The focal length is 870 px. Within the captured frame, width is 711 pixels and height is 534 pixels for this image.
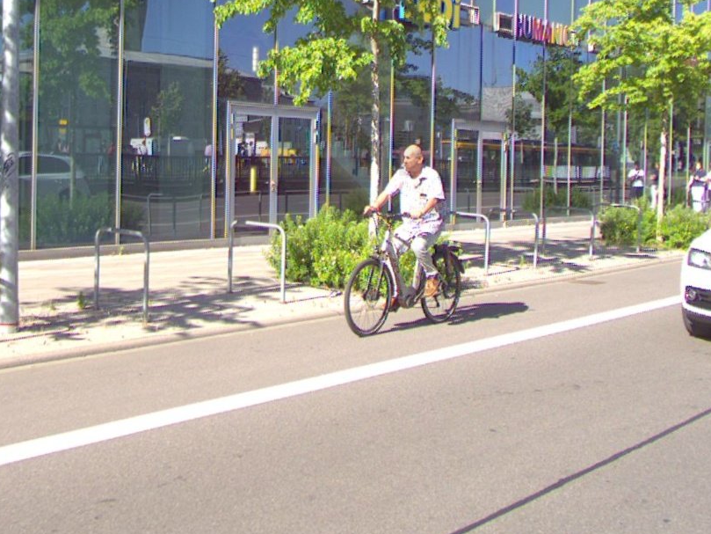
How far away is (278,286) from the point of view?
10.8m

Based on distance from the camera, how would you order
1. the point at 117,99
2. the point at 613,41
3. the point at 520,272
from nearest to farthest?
the point at 117,99 < the point at 520,272 < the point at 613,41

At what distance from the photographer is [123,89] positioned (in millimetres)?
12675

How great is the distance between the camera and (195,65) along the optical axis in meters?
14.0

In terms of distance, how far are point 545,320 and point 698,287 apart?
56.5 inches

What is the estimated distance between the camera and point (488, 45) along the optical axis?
20816 millimetres

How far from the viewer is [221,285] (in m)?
10.7

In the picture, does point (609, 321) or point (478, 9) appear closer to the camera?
point (609, 321)

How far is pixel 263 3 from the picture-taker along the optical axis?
35.6 feet

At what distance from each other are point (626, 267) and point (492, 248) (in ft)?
6.74

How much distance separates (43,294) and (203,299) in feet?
5.88

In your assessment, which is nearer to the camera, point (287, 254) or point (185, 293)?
point (185, 293)

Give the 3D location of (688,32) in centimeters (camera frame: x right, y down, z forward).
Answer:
(583, -409, 1696)

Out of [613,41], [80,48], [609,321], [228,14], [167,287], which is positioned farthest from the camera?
[613,41]

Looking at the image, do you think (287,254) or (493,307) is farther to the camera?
(287,254)

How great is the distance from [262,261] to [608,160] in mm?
15835

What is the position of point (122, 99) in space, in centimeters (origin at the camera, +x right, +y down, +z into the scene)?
(-348, -240, 1268)

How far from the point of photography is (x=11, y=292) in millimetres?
9299

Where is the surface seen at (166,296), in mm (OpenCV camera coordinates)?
(-2132, 337, 9807)

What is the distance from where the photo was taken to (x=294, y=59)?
10.8m

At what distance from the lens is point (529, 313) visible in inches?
397

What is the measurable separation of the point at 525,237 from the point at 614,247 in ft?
5.74

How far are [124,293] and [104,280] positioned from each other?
757 millimetres
